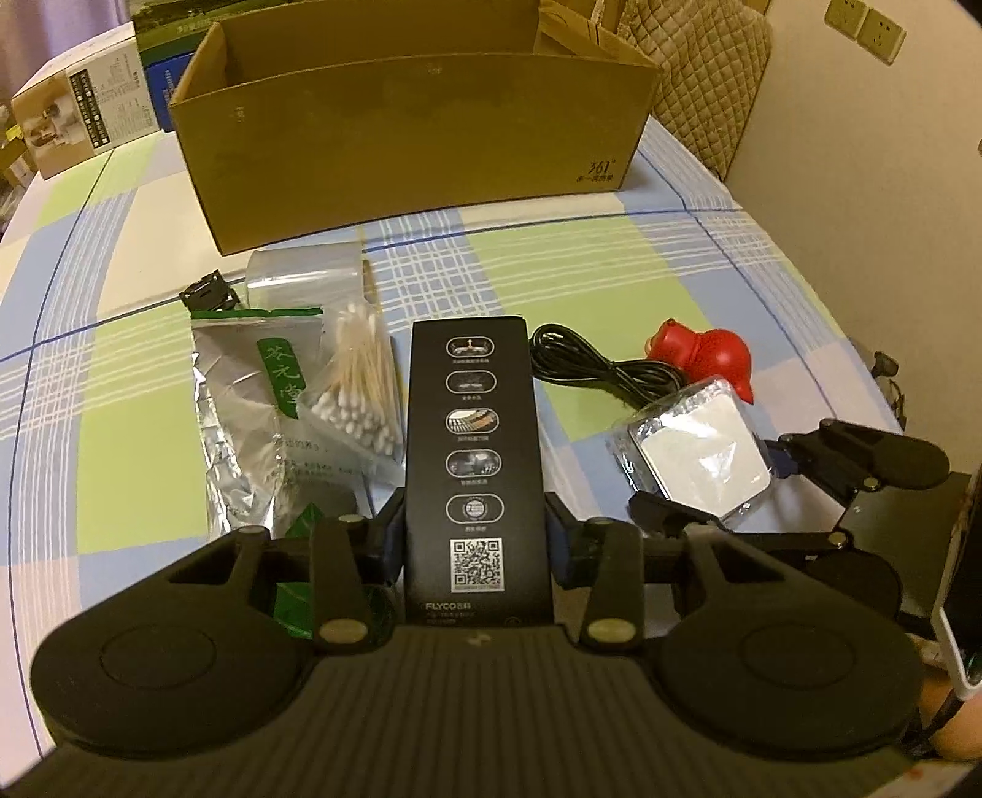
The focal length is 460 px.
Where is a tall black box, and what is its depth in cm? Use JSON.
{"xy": [470, 442], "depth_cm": 14.2}
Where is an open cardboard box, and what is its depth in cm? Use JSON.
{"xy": [418, 135], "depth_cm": 26.2}
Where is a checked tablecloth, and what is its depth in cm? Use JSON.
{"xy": [614, 258], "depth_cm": 32.8}
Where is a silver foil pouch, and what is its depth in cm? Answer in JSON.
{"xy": [246, 418], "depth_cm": 19.0}
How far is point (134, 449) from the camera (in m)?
0.21
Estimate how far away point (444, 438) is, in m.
0.14
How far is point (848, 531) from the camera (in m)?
0.13
